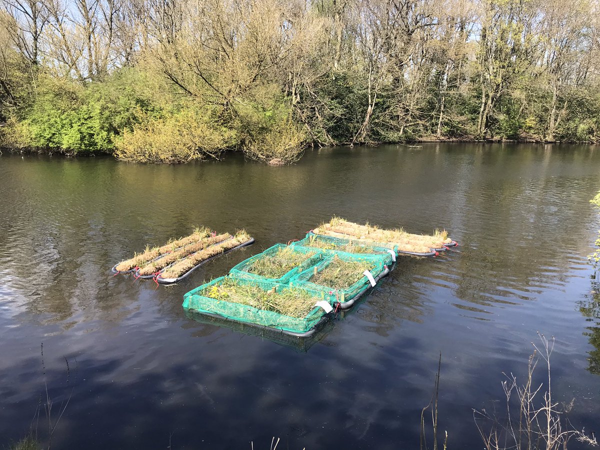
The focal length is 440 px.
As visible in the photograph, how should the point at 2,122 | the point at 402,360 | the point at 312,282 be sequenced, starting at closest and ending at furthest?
the point at 402,360 → the point at 312,282 → the point at 2,122

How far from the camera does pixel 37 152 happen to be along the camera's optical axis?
3516 centimetres

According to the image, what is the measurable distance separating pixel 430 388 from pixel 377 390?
0.91 meters

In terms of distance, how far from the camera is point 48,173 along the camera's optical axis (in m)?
26.3

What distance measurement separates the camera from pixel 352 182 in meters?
24.9

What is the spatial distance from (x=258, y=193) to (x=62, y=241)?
9.55 metres

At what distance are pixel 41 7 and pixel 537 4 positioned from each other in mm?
45500

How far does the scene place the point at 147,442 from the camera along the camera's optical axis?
250 inches

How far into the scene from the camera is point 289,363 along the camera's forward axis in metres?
8.20

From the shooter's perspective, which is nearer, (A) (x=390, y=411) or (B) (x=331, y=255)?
(A) (x=390, y=411)

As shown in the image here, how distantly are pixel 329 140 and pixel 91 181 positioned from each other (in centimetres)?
2428

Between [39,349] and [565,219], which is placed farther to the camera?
[565,219]

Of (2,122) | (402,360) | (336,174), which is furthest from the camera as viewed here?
(2,122)

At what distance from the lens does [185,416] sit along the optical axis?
6836mm

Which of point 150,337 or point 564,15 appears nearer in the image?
point 150,337

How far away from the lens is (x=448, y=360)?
8242 mm

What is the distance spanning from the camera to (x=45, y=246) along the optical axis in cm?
1407

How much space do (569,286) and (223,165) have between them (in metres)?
22.8

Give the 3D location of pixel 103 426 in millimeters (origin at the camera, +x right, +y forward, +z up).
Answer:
(-2942, 6633, -3017)

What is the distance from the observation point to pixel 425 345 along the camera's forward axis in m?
8.75

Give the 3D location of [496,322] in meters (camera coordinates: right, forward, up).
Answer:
(4.27, 9.59, -2.12)

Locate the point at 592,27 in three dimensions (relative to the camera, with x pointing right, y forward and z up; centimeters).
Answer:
(2886, 4362, 1950)

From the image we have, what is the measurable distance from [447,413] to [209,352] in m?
4.36
